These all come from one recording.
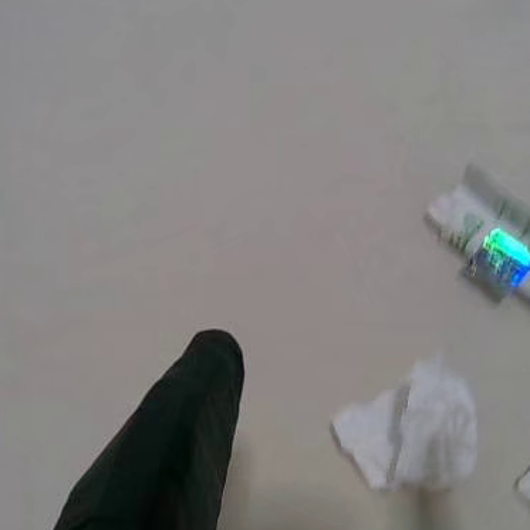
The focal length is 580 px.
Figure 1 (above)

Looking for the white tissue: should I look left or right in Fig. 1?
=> Right.
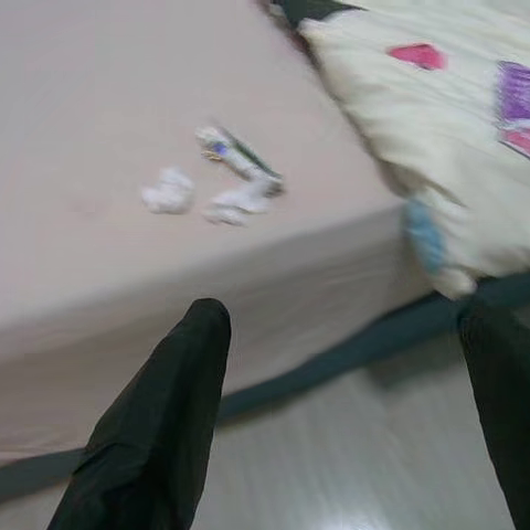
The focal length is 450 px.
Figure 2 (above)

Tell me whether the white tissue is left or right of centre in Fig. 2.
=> Left.
